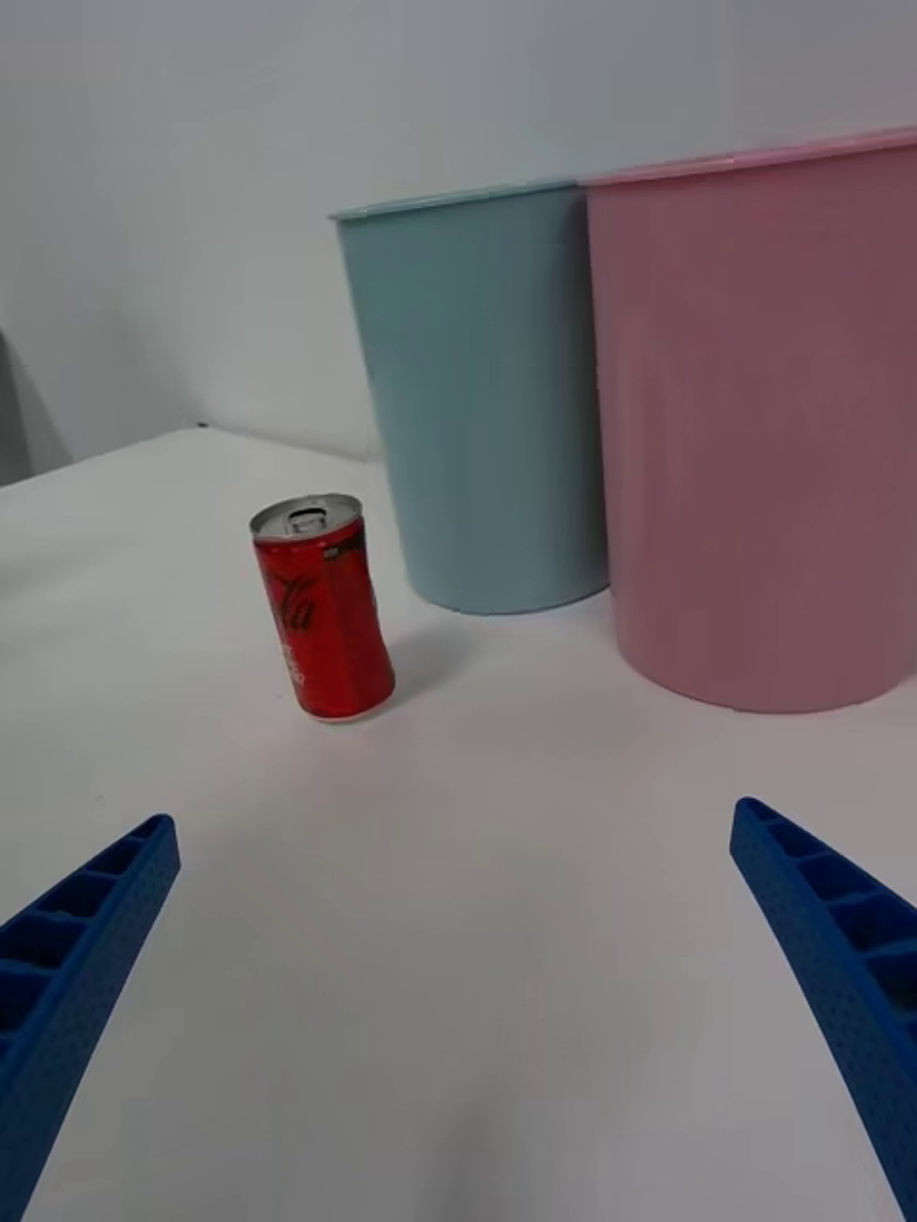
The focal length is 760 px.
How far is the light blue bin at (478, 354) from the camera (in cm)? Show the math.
Actual span: about 21.8 cm
Edges: (456, 195), (509, 611)
Span in the image = sqrt((509 - 456)^2 + (611 - 195)^2) = 419 px
Distance from the camera = focal length * actual span / span in the image = 760 * 21.8 / 419 = 39.5 cm
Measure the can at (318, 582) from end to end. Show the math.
Actual span: about 11.0 cm
Edges: (302, 497), (344, 718)
Span in the image = sqrt((344 - 302)^2 + (718 - 497)^2) = 225 px
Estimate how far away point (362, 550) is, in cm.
34.4
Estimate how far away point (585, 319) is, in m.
0.37
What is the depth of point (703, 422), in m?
0.29
